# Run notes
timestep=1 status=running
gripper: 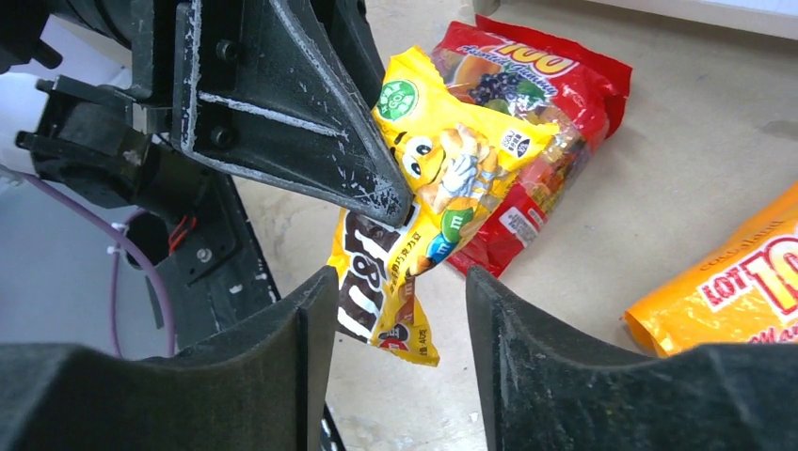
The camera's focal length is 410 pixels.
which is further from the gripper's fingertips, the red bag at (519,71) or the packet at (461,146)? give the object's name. red bag
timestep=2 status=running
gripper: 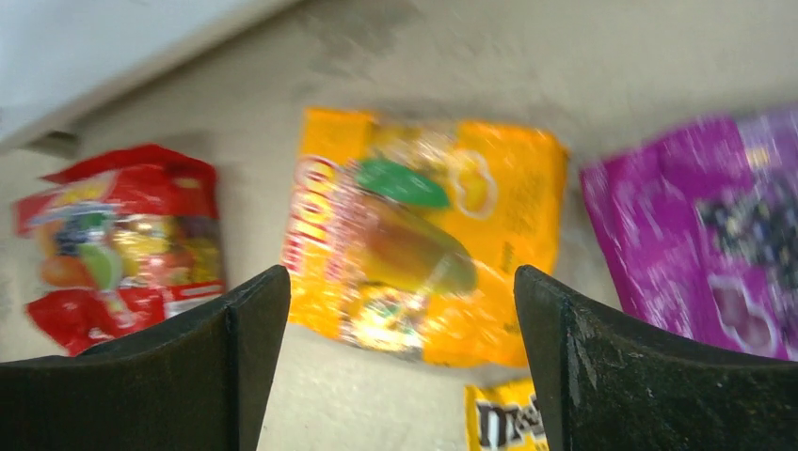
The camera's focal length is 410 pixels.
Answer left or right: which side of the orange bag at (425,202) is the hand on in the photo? left
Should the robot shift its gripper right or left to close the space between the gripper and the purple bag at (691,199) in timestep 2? right
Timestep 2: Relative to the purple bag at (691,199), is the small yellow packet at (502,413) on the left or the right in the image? left
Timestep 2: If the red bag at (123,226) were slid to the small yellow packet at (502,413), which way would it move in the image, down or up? down
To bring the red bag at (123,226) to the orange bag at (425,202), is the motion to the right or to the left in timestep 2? right
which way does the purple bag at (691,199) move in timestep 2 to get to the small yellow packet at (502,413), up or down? down
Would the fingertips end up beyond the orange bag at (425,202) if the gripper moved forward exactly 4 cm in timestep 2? No.
